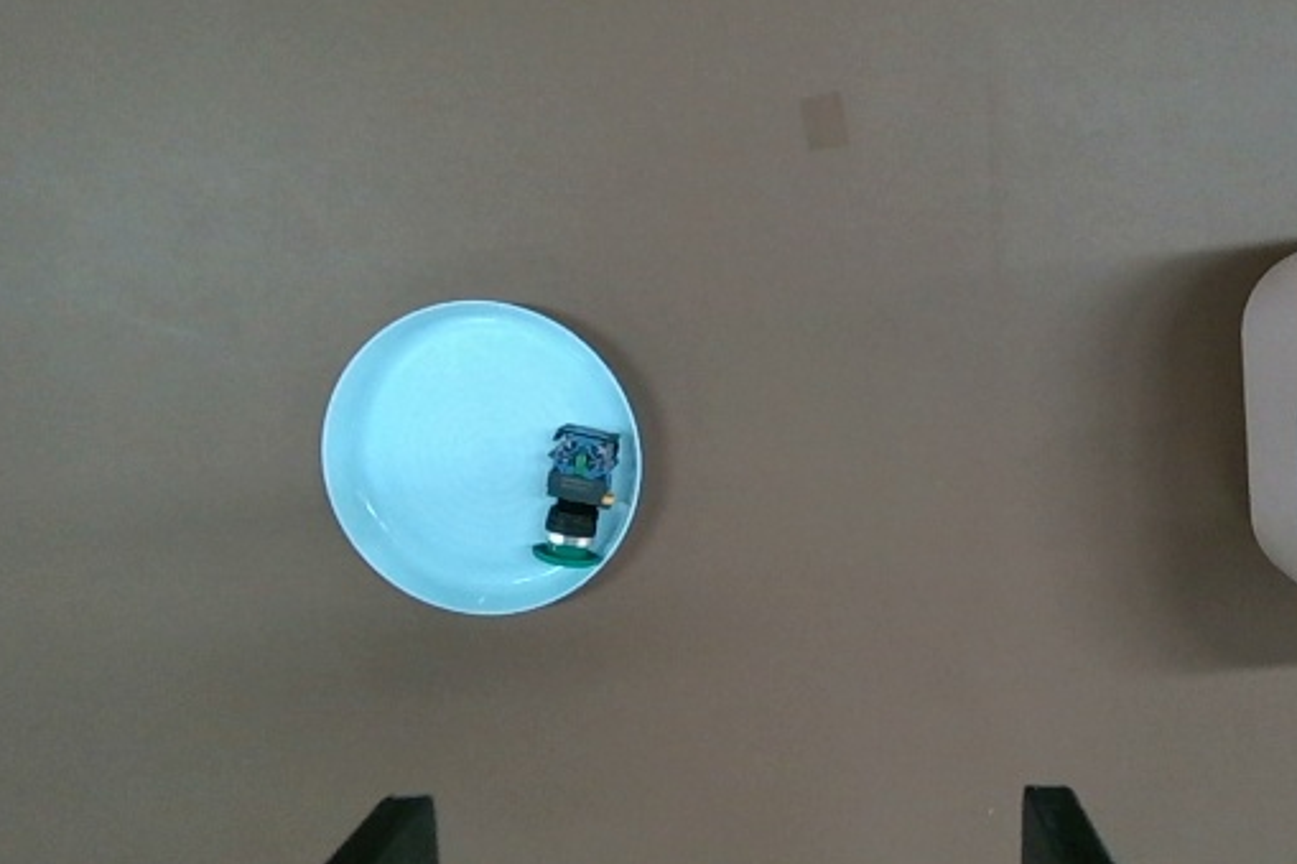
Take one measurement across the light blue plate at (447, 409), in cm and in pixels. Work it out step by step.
Actual span ≈ 18.3 cm
Opposite edges: (480, 302), (480, 612)
Apparent span = 612 - 302 = 310 px
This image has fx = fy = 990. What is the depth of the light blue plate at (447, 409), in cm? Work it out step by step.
Distance = focal length · actual span / apparent span = 990 · 18.3 / 310 = 58.4 cm
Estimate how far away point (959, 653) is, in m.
0.604
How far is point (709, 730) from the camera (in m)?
0.611
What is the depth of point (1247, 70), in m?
0.553
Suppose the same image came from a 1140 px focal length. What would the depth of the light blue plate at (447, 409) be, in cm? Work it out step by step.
Distance = focal length · actual span / apparent span = 1140 · 18.3 / 310 = 67.3 cm
